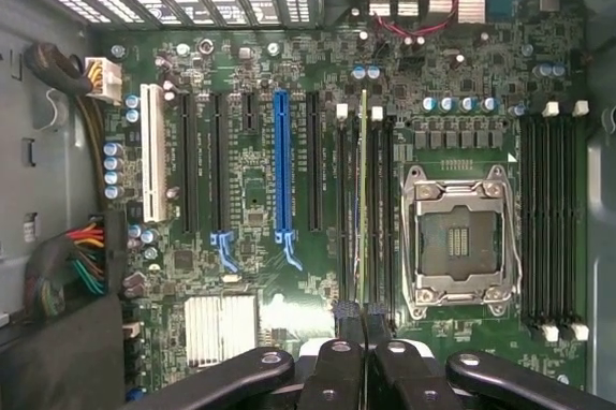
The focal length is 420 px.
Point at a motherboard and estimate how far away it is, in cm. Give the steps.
Pixel: (296, 173)
Edges: (107, 196), (584, 192)
Span in the image = √((584 - 107)² + (196 - 192)²) = 477 px
Actual span ≈ 31.5 cm
Distance from the camera = focal length · actual span / span in the image = 420 · 31.5 / 477 = 27.7 cm
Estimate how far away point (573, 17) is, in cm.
28.7
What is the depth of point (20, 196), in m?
0.21
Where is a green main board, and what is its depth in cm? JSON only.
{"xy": [316, 60], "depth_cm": 27.9}
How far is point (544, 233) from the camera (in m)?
0.29
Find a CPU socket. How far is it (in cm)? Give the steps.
Pixel: (456, 221)
Edges: (456, 181), (461, 304)
Span in the image = √((461 - 456)² + (304 - 181)²) = 123 px
Actual span ≈ 8.3 cm
Distance from the camera = focal length · actual span / span in the image = 420 · 8.3 / 123 = 28.3 cm
